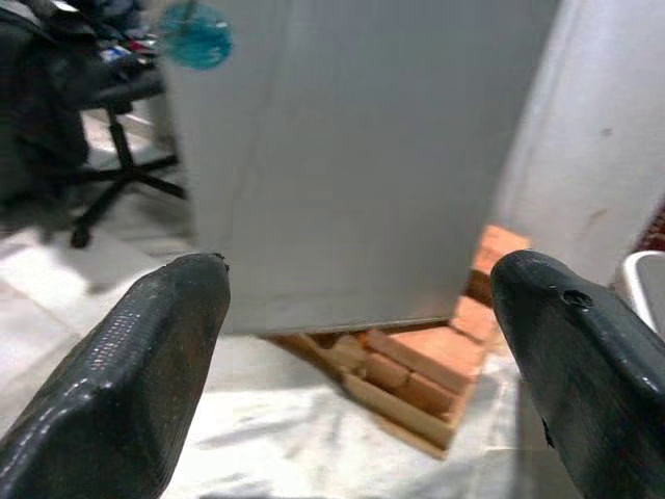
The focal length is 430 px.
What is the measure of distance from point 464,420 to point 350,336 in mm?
306

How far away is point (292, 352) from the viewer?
0.972 meters

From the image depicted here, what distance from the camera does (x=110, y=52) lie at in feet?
3.323

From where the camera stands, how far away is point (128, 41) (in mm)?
1109

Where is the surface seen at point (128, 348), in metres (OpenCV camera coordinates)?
(-0.030, 0.014, 0.061)

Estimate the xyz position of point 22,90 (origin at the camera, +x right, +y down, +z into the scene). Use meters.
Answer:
(-0.696, -0.351, 0.934)

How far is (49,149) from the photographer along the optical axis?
1.009m

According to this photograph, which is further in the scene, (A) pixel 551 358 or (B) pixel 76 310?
(B) pixel 76 310

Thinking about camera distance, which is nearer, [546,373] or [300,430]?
[546,373]

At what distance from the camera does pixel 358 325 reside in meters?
0.797

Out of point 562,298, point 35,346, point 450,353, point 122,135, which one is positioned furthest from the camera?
point 122,135

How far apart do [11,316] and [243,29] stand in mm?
990

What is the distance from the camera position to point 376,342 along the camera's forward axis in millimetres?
827

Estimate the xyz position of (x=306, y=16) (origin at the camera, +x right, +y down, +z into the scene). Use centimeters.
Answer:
(-3.2, -24.7, 44.7)

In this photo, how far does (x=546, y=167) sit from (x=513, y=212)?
13.3cm

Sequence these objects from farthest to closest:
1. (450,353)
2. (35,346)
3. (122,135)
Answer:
(122,135)
(35,346)
(450,353)

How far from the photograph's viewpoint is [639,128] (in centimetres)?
83.4

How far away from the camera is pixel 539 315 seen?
7.9 cm

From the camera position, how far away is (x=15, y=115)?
95.6cm

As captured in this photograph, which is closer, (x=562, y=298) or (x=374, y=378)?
(x=562, y=298)

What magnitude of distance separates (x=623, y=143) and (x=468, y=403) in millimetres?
623

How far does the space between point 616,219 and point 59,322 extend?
131.2cm
